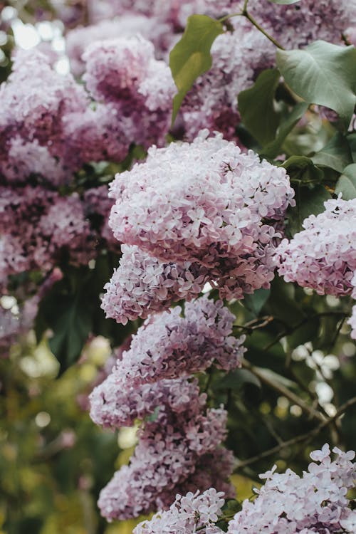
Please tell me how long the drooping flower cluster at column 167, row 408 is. Roughly 15.8 cm.
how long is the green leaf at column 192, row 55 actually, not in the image It measures roughly 8.8 cm.
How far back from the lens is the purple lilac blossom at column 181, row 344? Somewhere near 71.2 cm.
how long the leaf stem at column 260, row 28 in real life About 4.4 cm, I think.
